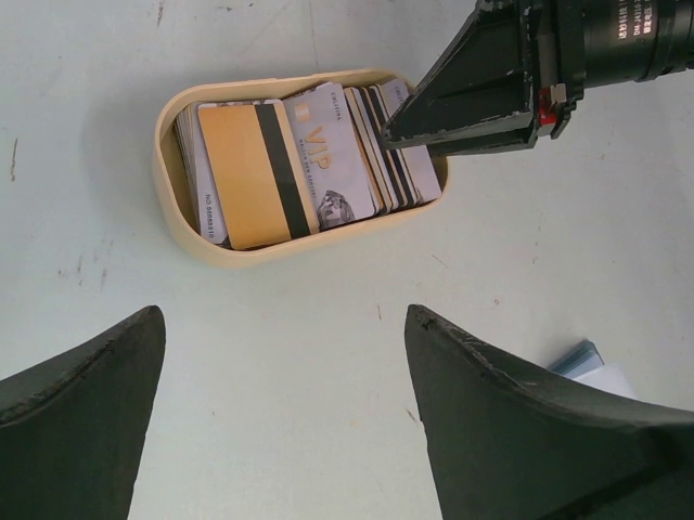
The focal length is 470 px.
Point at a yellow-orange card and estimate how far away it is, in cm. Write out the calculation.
Pixel: (244, 180)
Edge pixels: (242, 106), (276, 242)
Apparent size = sqrt((276 - 242)**2 + (242 - 106)**2) = 140 px
Actual size ~ 8.5 cm
Depth = focal length * actual size / apparent size = 470 * 8.5 / 140 = 28.5 cm
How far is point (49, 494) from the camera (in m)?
0.078
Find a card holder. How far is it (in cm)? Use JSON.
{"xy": [586, 358], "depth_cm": 36.2}
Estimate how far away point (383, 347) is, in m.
0.312
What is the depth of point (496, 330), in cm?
34.9
